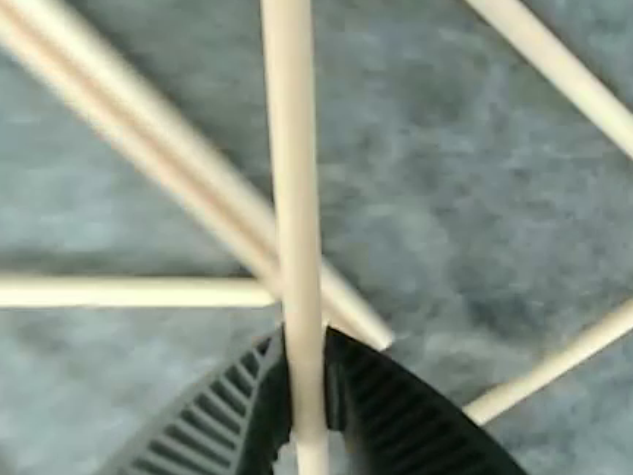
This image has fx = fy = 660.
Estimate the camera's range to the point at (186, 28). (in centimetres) Maybe 13.4 cm.
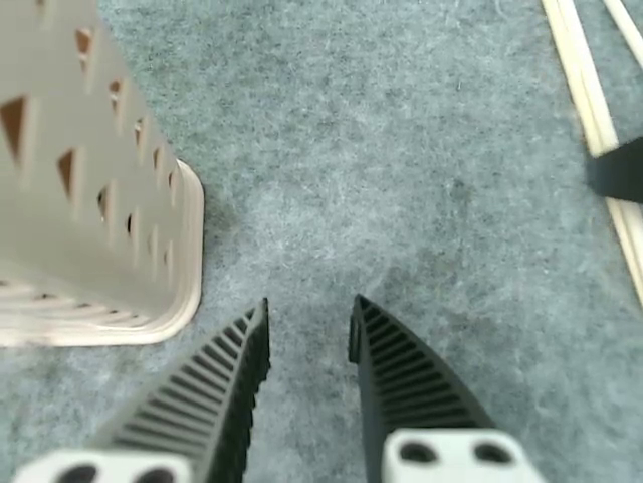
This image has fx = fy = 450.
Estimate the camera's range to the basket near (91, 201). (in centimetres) Maybe 9.2 cm.
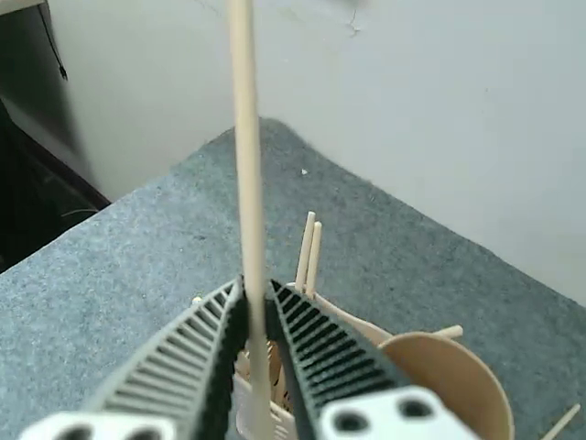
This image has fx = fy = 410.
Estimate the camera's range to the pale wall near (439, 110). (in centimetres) Maybe 45.2 cm.
